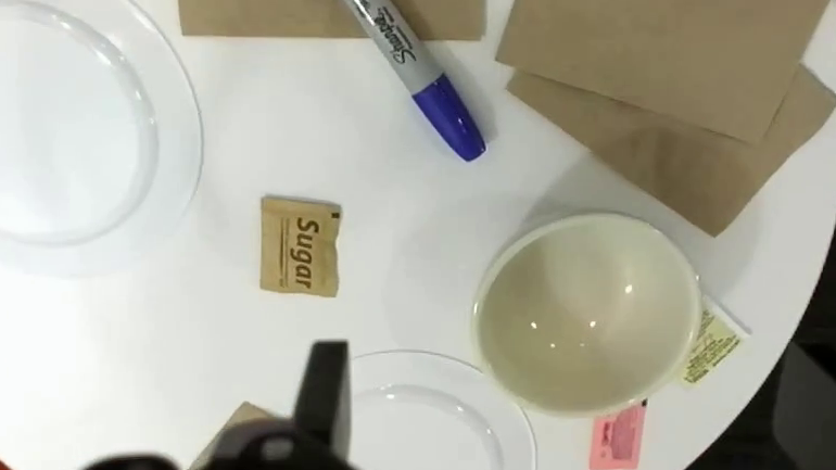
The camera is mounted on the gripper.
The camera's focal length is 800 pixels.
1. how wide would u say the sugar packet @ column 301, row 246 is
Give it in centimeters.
About 4.6 centimeters.
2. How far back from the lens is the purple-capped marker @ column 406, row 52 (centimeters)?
That's 43.3 centimeters.
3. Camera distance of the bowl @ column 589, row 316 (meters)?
Roughly 0.515 meters from the viewpoint.
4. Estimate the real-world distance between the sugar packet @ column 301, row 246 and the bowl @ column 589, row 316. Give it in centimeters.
I'd say 19.0 centimeters.
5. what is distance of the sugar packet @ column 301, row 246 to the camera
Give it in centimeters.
Roughly 49.3 centimeters from the viewpoint.
